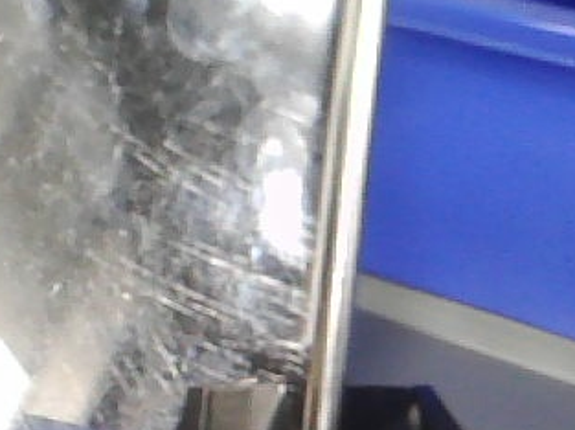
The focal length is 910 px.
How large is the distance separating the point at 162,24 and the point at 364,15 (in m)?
0.037

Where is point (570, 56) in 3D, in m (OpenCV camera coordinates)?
(0.097, -0.054, 0.306)

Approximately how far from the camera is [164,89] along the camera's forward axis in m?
0.148

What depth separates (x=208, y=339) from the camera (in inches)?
5.62

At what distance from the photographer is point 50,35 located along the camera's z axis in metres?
0.160

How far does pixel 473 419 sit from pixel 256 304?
1.001ft

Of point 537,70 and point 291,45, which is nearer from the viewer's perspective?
point 291,45

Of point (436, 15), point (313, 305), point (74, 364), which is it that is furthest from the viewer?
point (436, 15)

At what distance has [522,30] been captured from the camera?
1.013 ft

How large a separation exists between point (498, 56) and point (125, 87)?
0.688 feet

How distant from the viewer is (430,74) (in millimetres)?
353

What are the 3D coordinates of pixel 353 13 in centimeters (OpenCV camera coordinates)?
(1.0, -3.0, 13.1)

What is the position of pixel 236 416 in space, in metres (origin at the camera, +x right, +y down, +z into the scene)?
(-0.006, 0.024, 0.106)

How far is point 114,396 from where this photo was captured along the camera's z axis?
153mm

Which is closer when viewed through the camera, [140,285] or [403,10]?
[140,285]

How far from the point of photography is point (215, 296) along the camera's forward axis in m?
0.143

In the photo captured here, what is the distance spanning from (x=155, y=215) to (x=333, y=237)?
0.037m

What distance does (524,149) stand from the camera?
0.359 meters

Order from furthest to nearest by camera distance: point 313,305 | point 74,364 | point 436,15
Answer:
point 436,15
point 74,364
point 313,305

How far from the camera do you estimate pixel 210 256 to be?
144 mm

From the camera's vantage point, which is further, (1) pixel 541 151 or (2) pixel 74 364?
(1) pixel 541 151

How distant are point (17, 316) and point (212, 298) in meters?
0.044

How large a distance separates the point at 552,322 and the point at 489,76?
14.0cm
